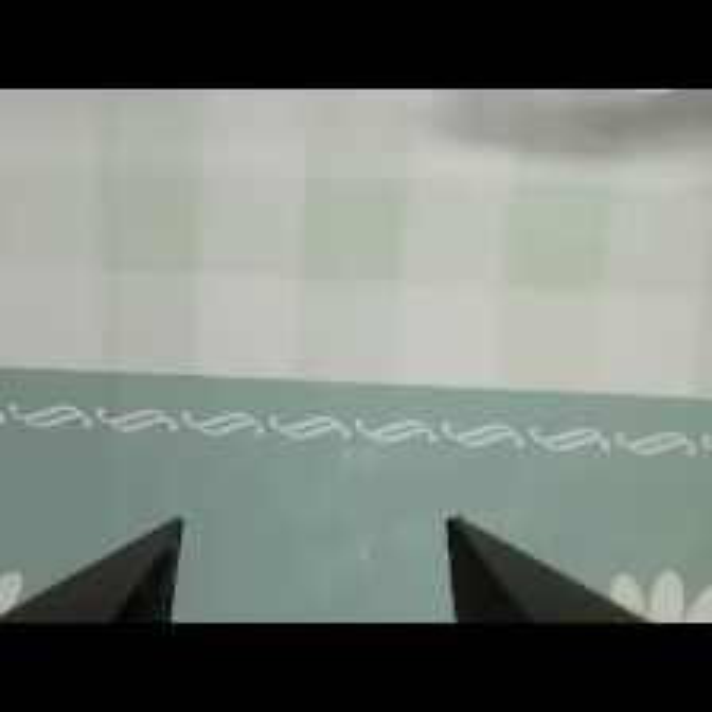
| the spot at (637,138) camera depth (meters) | 0.281 |
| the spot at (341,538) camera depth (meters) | 0.311 |
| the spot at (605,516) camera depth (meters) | 0.309 |
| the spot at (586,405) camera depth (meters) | 0.302 |
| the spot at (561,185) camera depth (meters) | 0.285 |
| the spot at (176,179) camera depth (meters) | 0.285 |
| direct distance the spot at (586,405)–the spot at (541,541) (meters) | 0.061 |
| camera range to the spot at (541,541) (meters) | 0.311 |
